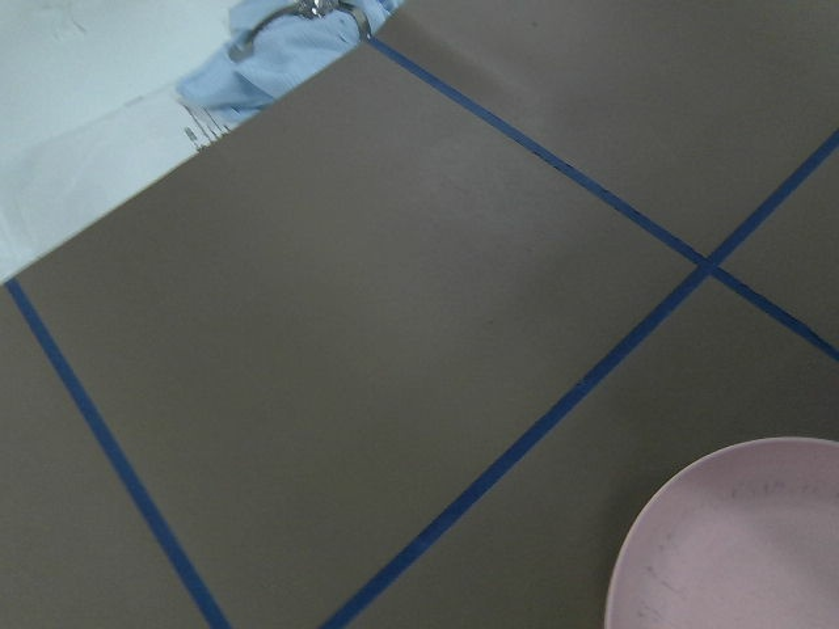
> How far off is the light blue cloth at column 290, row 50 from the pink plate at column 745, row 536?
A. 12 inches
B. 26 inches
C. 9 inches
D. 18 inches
B. 26 inches
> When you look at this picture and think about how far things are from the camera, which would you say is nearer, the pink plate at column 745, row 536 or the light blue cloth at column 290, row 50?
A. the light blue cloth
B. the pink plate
B. the pink plate
